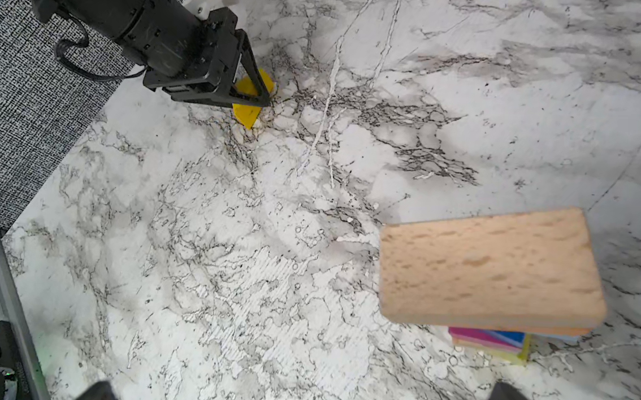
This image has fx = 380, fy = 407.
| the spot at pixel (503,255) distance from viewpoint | 114 mm |
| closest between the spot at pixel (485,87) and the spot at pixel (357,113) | The spot at pixel (485,87) |
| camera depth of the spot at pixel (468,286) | 115 mm |
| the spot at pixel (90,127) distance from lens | 572 mm |
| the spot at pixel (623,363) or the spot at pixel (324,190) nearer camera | The spot at pixel (623,363) |
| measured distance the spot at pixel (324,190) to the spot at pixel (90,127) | 444 mm |
